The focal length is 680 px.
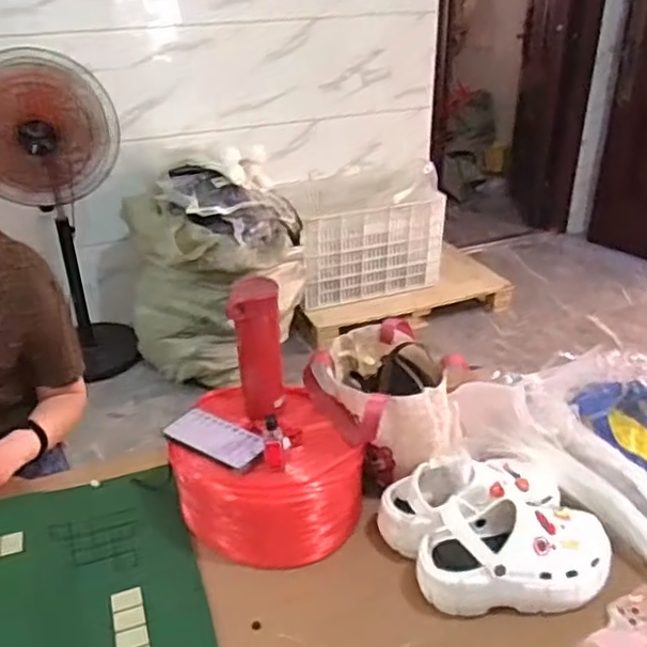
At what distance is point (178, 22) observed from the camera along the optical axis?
2241 millimetres

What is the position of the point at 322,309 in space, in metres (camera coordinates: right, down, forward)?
(-0.002, -0.051, 2.422)

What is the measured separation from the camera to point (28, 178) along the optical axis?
201.8 centimetres

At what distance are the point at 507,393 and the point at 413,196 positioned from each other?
1.412m

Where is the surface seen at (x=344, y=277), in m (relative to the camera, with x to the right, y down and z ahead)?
(0.073, -0.163, 2.399)

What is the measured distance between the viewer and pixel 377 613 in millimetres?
855

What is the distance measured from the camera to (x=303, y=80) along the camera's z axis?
2.437 metres

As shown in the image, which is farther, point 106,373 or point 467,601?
point 106,373

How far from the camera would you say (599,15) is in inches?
99.83

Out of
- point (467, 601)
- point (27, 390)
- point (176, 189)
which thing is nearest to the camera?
point (467, 601)

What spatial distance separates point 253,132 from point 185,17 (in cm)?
43.8

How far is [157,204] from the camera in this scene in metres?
2.096

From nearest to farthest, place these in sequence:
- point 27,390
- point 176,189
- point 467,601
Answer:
1. point 467,601
2. point 27,390
3. point 176,189

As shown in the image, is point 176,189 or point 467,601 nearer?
point 467,601

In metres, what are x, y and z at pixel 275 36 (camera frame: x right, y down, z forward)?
(-0.162, -0.979, 2.337)

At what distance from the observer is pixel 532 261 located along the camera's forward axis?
9.247 feet

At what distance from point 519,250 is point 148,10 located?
1.689m

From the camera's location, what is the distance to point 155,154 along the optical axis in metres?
2.233

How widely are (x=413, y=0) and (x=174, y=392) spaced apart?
5.049 ft

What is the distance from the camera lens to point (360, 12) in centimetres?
232.9

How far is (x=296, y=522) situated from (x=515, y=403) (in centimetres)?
35.8

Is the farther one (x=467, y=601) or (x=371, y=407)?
(x=371, y=407)

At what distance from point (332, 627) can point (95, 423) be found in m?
1.455
